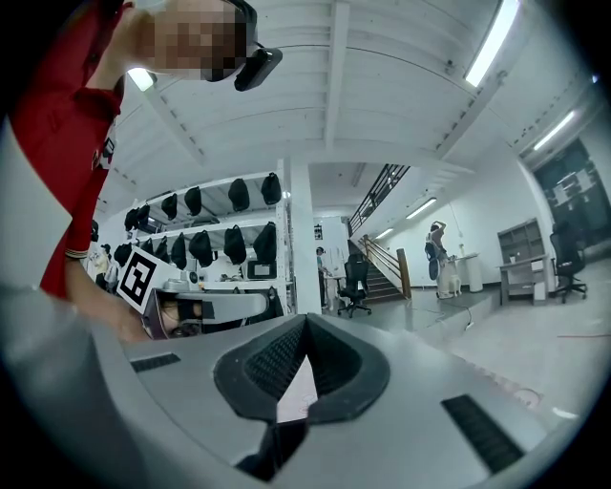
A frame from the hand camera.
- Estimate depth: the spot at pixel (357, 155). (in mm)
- 1816 millimeters
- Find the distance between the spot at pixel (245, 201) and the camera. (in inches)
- 41.2 inches
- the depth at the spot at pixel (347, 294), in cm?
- 262.8 centimeters
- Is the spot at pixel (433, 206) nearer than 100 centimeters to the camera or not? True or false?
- False
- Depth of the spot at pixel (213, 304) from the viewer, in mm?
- 137 millimeters
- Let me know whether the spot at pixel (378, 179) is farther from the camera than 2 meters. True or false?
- True
